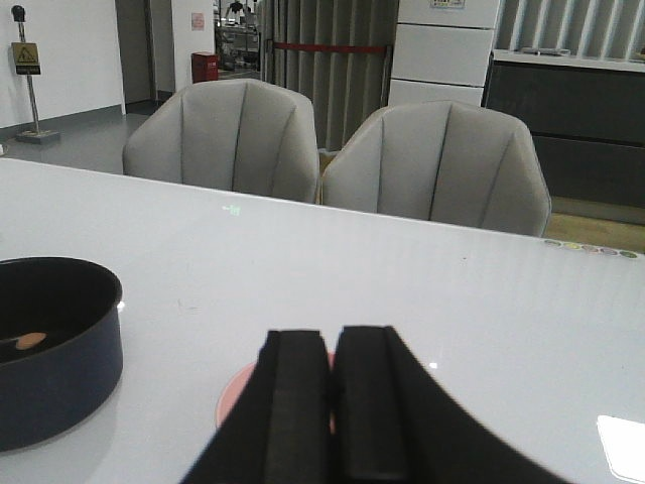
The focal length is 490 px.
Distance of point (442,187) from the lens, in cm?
115.2
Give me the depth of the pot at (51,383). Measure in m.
0.369
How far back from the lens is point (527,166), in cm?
102.8
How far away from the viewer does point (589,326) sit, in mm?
604
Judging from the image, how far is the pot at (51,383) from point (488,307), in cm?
48.5
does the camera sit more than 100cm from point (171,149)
Yes.
